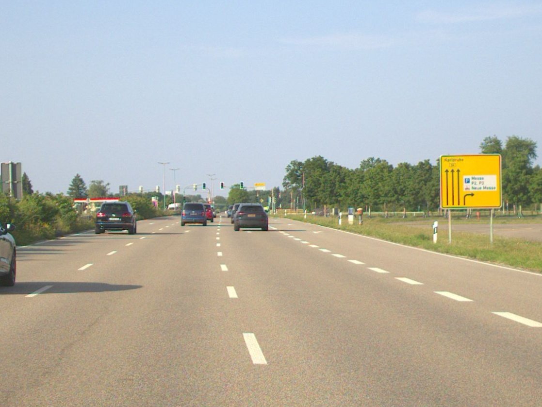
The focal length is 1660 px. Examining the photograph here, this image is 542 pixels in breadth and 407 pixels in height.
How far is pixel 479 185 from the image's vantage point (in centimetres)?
6836

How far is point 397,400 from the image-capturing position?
1339cm

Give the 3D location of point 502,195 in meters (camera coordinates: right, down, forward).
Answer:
(9.55, -0.35, 68.38)

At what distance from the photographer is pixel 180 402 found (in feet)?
42.7

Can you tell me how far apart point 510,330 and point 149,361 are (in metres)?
6.00

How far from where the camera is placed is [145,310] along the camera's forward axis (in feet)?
79.5

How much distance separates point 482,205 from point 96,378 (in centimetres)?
5452

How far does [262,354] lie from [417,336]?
303 centimetres

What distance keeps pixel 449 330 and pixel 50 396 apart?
8388 mm

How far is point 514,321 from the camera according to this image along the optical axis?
2268 cm

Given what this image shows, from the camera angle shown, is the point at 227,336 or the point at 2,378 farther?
the point at 227,336

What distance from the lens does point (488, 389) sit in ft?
46.6

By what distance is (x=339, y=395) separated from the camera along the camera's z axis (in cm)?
1374

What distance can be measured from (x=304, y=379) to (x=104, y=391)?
1956 millimetres

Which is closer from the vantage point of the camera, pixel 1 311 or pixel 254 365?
pixel 254 365

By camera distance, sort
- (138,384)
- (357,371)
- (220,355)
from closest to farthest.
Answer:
(138,384) → (357,371) → (220,355)

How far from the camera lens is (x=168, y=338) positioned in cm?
1936

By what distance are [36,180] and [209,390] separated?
60.3m

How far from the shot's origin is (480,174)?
68333 millimetres

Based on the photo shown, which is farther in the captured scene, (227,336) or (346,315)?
(346,315)

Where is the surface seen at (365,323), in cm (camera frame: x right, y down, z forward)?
(124, 158, 2197)

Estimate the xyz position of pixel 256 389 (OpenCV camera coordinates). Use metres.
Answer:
(-0.12, 1.56, 14.06)

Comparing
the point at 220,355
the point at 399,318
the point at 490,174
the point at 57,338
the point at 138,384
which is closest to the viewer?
the point at 138,384
